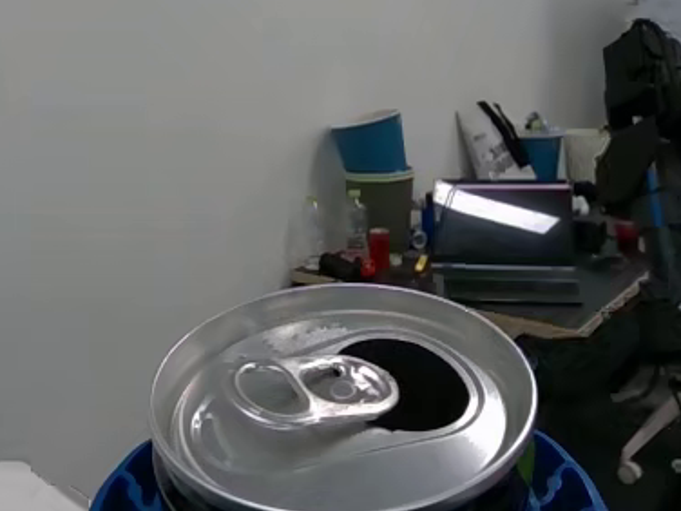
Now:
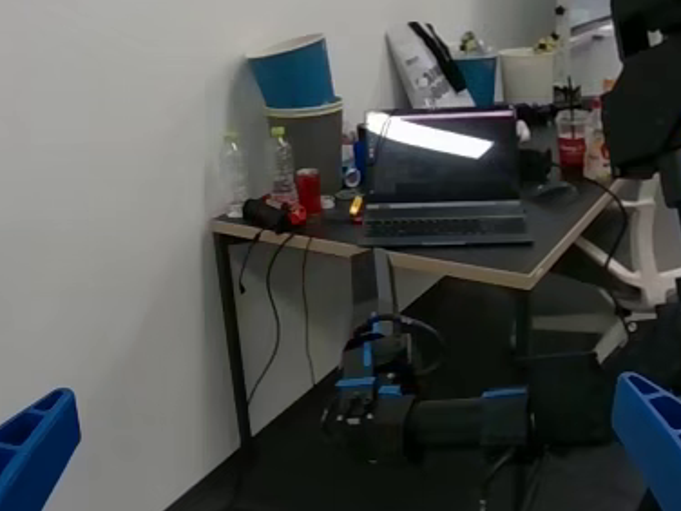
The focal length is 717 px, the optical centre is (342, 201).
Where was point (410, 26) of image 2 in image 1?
[479, 105]
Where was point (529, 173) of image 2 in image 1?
[584, 243]
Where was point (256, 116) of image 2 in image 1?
[336, 180]
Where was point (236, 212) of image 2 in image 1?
[313, 265]
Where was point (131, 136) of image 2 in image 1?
[228, 191]
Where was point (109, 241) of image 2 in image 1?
[203, 282]
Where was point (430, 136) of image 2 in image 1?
[490, 207]
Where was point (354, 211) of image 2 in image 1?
[419, 268]
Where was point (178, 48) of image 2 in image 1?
[272, 117]
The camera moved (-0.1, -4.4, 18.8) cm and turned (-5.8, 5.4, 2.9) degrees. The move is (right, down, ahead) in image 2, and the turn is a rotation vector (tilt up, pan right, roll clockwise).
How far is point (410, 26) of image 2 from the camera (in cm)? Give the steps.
Same point in image 1: (479, 105)
Lens distortion: small
Corrected for the turn = (479, 105) rotated by (5.8, -5.4, -2.9) degrees = (405, 26)
Disparity in x = 405 - 410 = -5 px, too small to triangulate
Depth: about 240.9 cm
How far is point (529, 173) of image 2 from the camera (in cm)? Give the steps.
Same point in image 1: (584, 243)
Lens distortion: small
Corrected for the turn = (584, 243) rotated by (5.8, -5.4, -2.9) degrees = (511, 160)
Disparity in x = 511 - 529 = -18 px
Pixels from centre = 511 - 342 = 169 px
Depth = (focal length * move right - pixels from centre * move ahead) / disparity = (717 * (-0.1) - 169 * 18.8) / (-18) = (-71.7 - 3177.2) / (-18) = -3248.9 / (-18) = 180.5 cm
